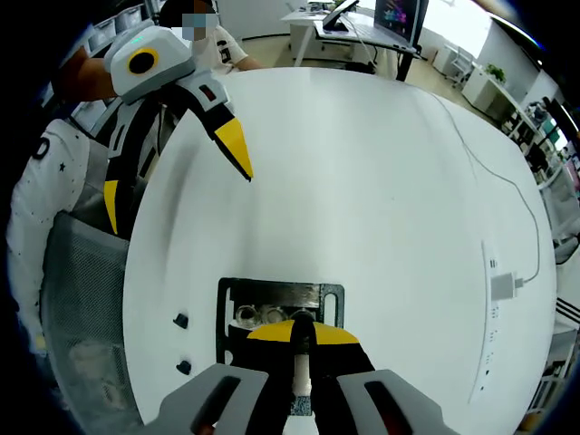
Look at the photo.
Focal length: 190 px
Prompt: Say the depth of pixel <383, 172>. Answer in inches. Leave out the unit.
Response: 9.7

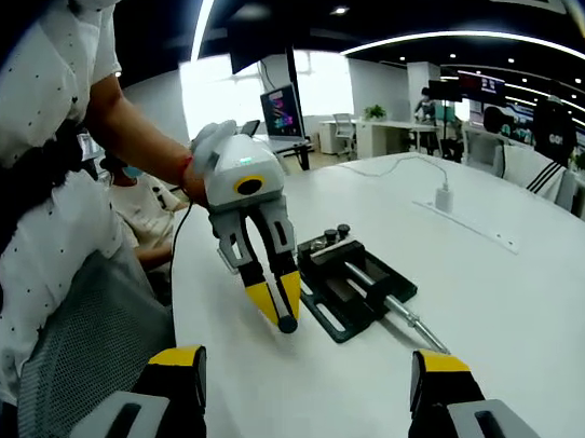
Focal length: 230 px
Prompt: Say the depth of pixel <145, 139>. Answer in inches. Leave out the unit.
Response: 10.8

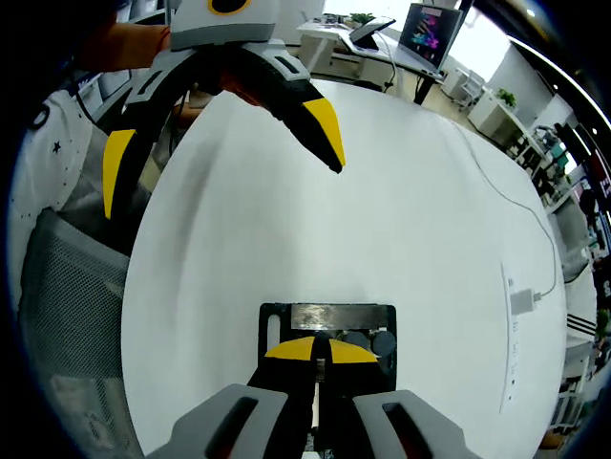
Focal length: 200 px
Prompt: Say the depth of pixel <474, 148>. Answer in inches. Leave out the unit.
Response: 15.2

